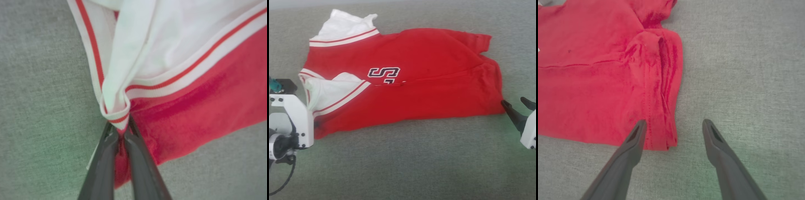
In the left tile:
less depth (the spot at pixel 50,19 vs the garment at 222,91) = spot at pixel 50,19
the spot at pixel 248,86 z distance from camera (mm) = 116
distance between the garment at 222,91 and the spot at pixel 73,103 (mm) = 114
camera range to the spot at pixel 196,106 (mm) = 109
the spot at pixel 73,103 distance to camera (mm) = 94
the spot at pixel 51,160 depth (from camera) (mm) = 99
